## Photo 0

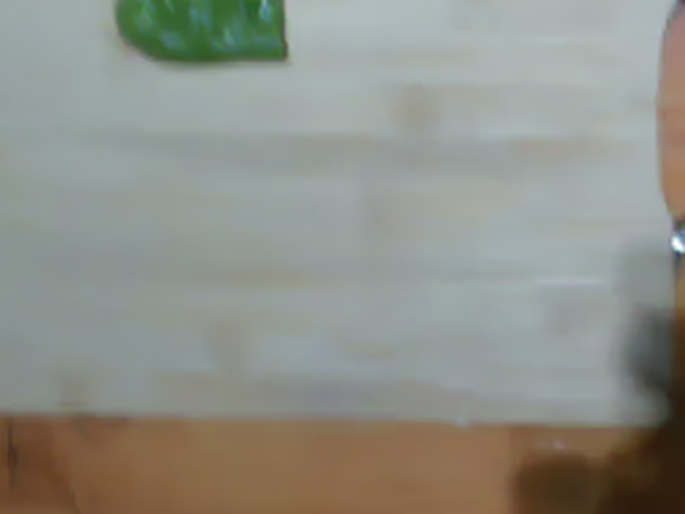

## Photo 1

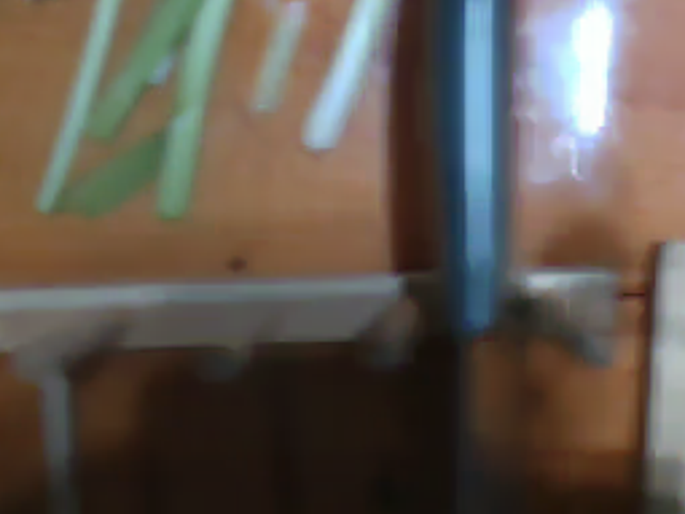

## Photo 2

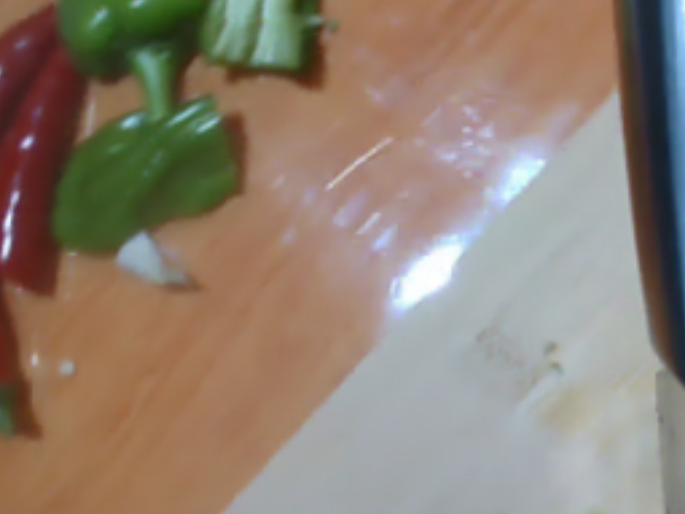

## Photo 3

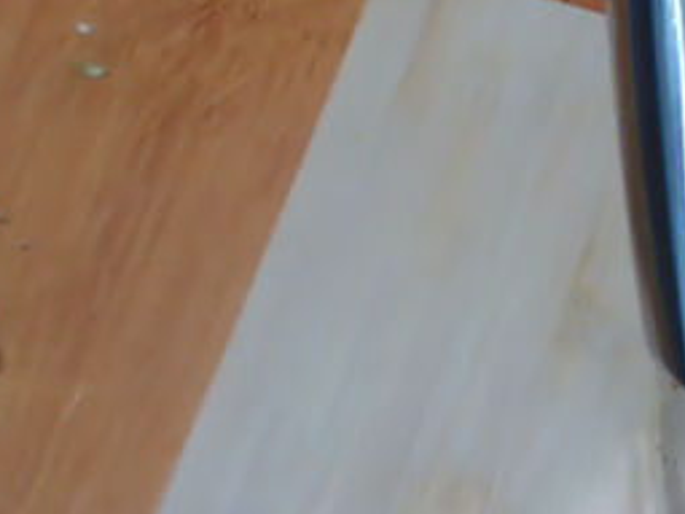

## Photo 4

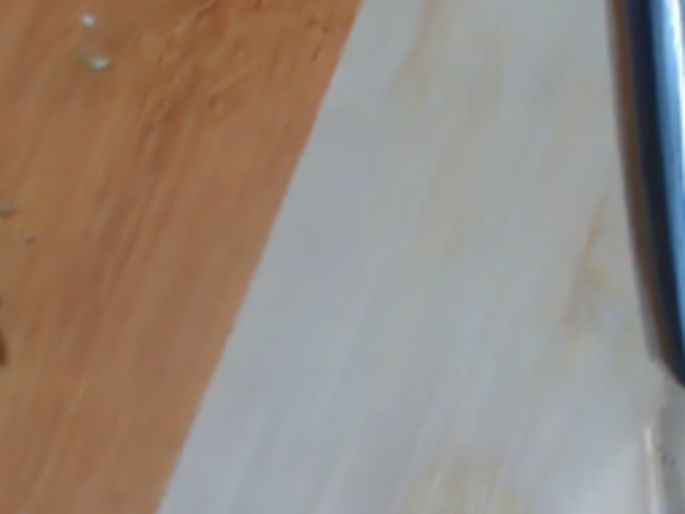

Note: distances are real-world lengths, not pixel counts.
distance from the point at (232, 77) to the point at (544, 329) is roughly 10.9 cm
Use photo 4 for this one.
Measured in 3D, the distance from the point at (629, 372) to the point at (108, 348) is 12.7 cm.
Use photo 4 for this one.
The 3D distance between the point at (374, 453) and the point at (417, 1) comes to 11.5 cm.
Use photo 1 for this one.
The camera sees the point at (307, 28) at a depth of 38.3 cm.
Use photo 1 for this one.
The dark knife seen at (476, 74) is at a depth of 28.2 cm.
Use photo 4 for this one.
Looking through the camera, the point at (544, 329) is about 27.3 cm away.
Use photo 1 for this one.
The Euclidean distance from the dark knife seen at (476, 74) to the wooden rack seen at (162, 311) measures 14.2 cm.
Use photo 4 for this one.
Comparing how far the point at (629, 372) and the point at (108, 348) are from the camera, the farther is the point at (108, 348).
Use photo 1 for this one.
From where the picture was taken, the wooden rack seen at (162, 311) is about 37.9 cm away.
